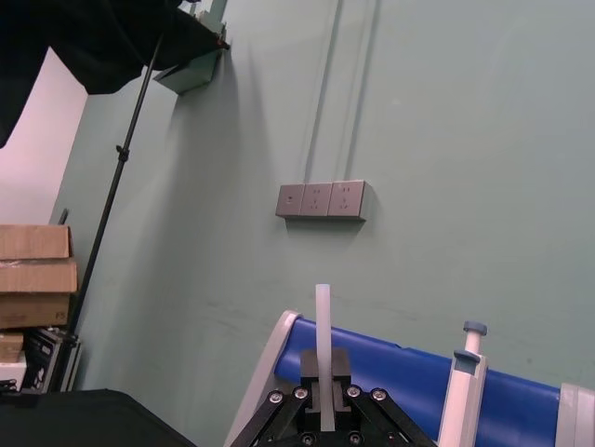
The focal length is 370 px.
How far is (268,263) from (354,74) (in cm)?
57.8

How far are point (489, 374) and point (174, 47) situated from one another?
4.470 feet

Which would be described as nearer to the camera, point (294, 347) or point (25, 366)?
point (294, 347)

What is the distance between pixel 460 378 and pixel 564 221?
0.49 m

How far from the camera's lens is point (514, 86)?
28.74 inches

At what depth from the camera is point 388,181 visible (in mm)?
858

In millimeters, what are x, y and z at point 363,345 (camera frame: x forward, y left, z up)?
(373, -63, -119)

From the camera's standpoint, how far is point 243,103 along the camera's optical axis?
4.305 ft

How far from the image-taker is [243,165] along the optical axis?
1.22m

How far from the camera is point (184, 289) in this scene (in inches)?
49.56

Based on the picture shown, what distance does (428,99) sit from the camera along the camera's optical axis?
84.5 cm

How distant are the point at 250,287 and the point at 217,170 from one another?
0.48m

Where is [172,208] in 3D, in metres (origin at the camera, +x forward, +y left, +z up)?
(1.440, 0.507, 0.084)

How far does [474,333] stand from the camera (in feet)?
1.00

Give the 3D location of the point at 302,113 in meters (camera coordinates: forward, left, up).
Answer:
(1.102, -0.004, 0.350)

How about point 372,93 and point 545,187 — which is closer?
point 545,187

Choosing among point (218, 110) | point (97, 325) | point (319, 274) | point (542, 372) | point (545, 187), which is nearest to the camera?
point (542, 372)

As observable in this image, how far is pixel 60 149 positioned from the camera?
2424 millimetres

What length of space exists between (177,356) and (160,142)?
95.7 cm

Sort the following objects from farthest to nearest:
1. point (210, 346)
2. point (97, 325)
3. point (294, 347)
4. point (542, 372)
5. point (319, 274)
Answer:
point (97, 325)
point (210, 346)
point (319, 274)
point (542, 372)
point (294, 347)

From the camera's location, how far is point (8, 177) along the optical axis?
2.23 meters

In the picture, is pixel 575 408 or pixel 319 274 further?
pixel 319 274

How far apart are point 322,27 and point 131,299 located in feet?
4.04
